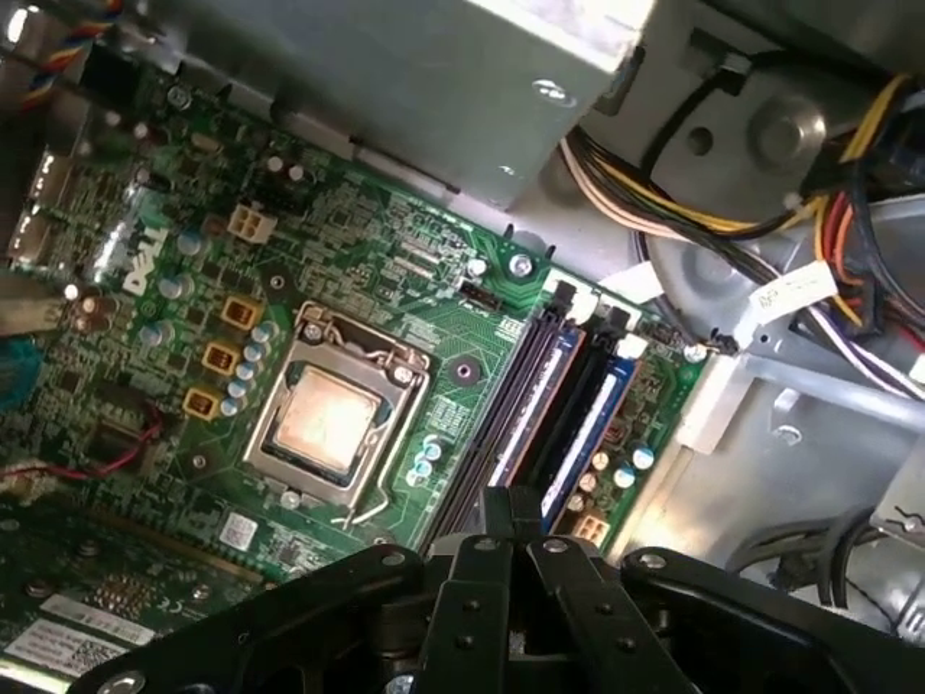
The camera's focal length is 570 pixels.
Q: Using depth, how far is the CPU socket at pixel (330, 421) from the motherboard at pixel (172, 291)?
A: 71mm
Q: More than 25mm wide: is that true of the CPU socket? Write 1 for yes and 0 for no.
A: 1
